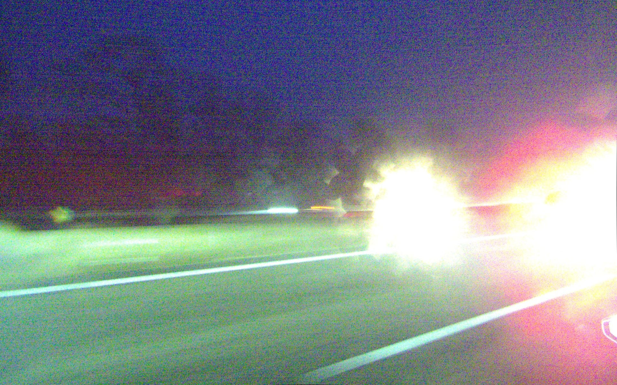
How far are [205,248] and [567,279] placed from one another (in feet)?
22.3

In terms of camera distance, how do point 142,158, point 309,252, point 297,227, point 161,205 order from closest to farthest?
point 309,252, point 297,227, point 161,205, point 142,158

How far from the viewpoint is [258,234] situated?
300 inches

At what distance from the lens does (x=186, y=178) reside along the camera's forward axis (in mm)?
48545

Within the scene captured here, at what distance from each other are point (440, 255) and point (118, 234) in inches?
268

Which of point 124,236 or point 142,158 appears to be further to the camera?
point 142,158

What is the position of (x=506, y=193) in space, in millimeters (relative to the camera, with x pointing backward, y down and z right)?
(-9531, -25, 5893)

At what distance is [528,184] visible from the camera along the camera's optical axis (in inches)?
350

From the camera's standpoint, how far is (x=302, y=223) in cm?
823

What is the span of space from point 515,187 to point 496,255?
2.07 m

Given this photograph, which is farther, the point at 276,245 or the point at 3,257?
the point at 276,245

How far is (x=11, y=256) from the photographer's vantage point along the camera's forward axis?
17.4 ft

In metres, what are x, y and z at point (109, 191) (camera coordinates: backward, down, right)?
(-33.66, -0.38, -21.40)

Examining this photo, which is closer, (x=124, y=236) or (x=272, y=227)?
(x=124, y=236)

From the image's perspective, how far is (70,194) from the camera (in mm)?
40078

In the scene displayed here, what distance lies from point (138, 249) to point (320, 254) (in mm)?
3839

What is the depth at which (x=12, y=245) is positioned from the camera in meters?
5.33

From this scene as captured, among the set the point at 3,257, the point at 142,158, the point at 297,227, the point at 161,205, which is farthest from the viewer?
the point at 142,158

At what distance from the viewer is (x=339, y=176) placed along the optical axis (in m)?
71.7

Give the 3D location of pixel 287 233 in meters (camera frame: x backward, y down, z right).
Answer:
(-7.99, 0.93, -0.59)

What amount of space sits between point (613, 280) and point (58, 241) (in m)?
9.64

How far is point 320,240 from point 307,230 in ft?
1.46

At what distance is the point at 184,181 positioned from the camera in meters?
48.7
